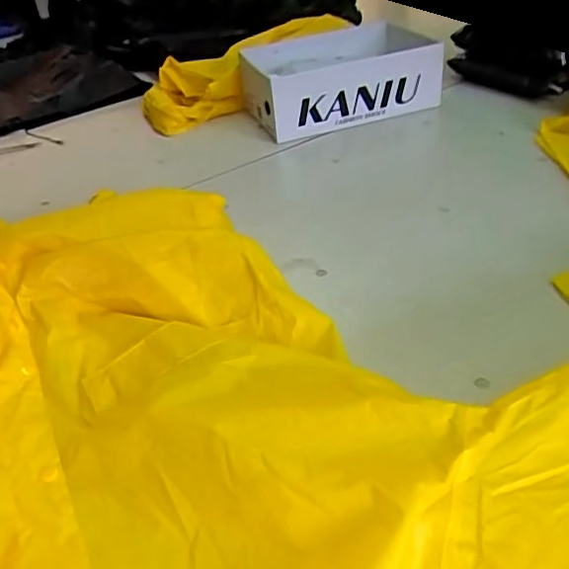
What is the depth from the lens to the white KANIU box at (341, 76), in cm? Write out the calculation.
Edges: (243, 96), (444, 54)
Physical size across the view ≈ 46.6 cm
Apparent size = √((444 − 243)² + (96 − 54)²) = 205 px
Focal length ≈ 550 px
Distance from the camera = focal length × physical size / apparent size = 550 × 46.6 / 205 = 125.0 cm
